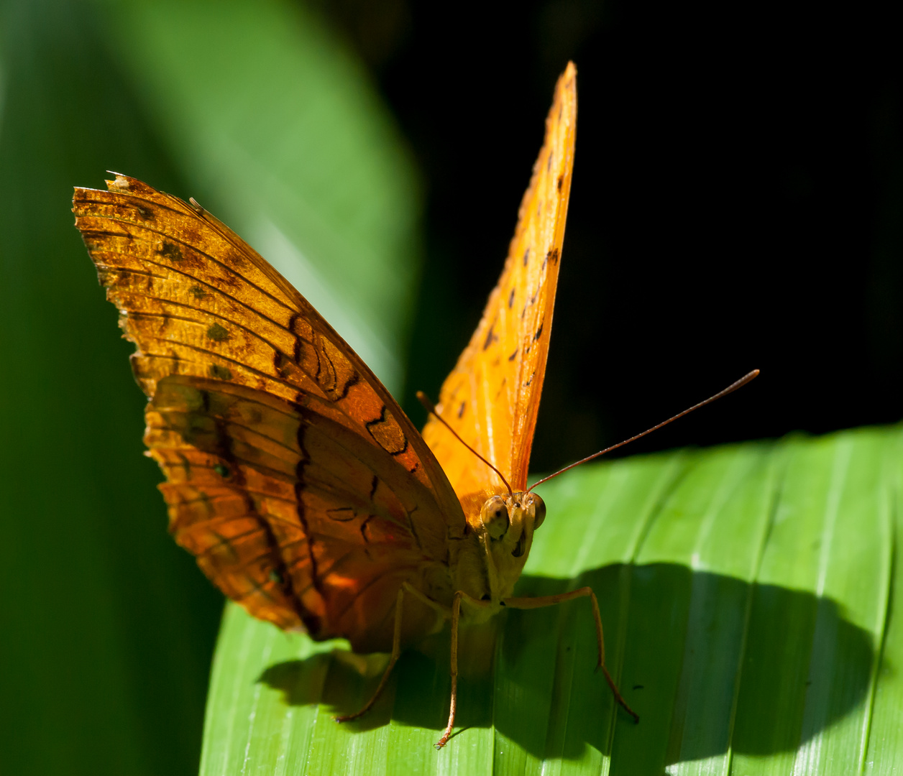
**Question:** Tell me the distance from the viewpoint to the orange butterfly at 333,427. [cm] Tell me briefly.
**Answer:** From the lens, the orange butterfly at 333,427 is about 7.5cm away.

